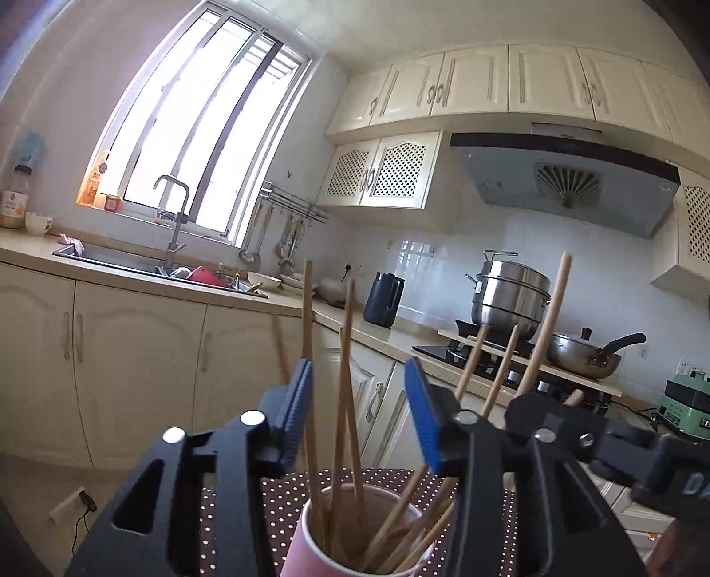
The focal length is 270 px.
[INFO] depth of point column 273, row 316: 0.932 metres.
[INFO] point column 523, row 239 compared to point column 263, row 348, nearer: Point column 263, row 348.
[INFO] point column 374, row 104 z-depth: 1.307 metres.
